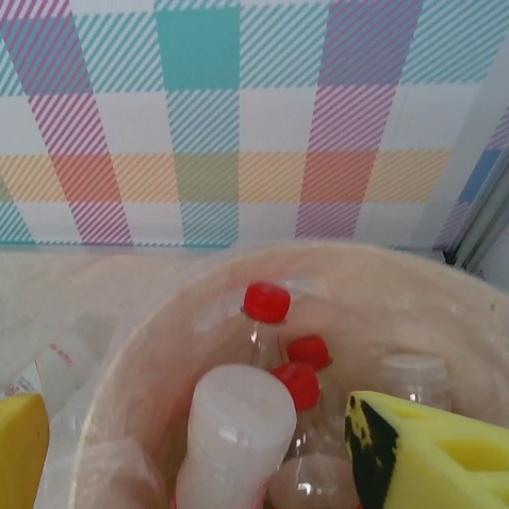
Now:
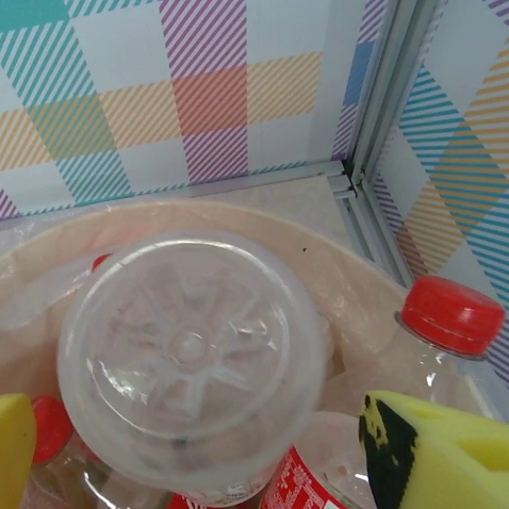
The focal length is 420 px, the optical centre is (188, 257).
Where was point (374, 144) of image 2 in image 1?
[482, 242]
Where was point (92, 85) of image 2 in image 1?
[236, 144]
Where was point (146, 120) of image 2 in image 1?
[272, 182]
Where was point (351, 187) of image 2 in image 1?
hidden
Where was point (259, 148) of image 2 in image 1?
[367, 226]
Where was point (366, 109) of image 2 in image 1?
[481, 208]
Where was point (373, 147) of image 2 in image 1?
[480, 245]
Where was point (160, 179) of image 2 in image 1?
[267, 236]
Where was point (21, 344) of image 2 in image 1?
[196, 348]
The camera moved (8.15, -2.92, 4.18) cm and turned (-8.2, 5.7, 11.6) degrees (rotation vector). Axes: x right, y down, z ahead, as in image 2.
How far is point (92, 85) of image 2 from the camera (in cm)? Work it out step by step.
Same point in image 1: (236, 144)
Lens distortion: small
Without the rotation = (236, 144) rotated by (8.2, -5.7, -11.6) degrees = (165, 74)
Parallax in x = 165 - 92 = 73 px
Pixels from centre = 165 - 188 = -23 px
Depth = (focal length * move right - pixels from centre * move ahead) / parallax = (420 * 8.15 - (-23) * 4.18) / 73 = (3423 - (-96.14)) / 73 = 3519.14 / 73 = 48.2 cm
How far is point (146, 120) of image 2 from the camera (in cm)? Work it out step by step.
Same point in image 1: (272, 182)
Lens distortion: small
Without the rotation = (272, 182) rotated by (8.2, -5.7, -11.6) degrees = (209, 108)
Parallax in x = 209 - 146 = 63 px
Pixels from centre = 209 - 188 = 21 px
Depth = (focal length * move right - pixels from centre * move ahead) / parallax = (420 * 8.15 - 21 * 4.18) / 63 = (3423 - 87.78) / 63 = 3335.22 / 63 = 52.9 cm
